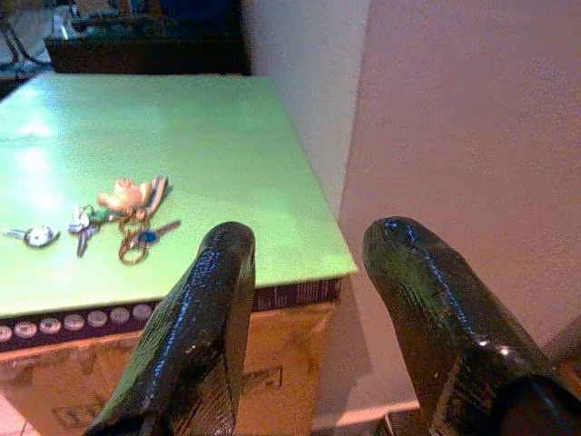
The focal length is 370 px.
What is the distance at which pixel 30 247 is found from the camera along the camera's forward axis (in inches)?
12.72

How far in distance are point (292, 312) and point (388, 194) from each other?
0.145 metres

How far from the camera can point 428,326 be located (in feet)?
0.222

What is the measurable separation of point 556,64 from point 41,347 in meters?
0.478

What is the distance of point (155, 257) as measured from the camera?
0.324 metres

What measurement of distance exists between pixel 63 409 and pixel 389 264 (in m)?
0.386

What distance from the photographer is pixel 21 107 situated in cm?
57.3

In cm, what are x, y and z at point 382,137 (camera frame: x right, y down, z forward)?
(7.8, -6.7, 31.2)

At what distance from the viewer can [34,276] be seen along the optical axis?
300 mm

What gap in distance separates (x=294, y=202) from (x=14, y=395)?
1.011 feet

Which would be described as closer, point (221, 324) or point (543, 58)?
point (221, 324)

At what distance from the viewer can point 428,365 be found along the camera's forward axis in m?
0.068

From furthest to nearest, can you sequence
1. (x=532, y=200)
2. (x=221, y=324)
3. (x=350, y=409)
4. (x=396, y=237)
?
1. (x=350, y=409)
2. (x=532, y=200)
3. (x=396, y=237)
4. (x=221, y=324)

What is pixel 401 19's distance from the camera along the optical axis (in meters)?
0.255

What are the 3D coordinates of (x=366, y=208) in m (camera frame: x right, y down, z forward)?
(0.074, -0.007, 0.359)

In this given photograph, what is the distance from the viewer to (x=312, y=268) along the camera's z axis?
0.325 meters

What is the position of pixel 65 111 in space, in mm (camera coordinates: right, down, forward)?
(-360, -166, 576)

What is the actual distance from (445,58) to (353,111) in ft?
0.256

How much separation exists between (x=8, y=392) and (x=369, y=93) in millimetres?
391

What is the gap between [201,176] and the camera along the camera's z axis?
0.430 meters

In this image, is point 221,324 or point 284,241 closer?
point 221,324

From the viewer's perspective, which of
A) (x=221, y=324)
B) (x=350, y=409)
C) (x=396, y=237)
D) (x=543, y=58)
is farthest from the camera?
(x=350, y=409)

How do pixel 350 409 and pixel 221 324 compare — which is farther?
pixel 350 409
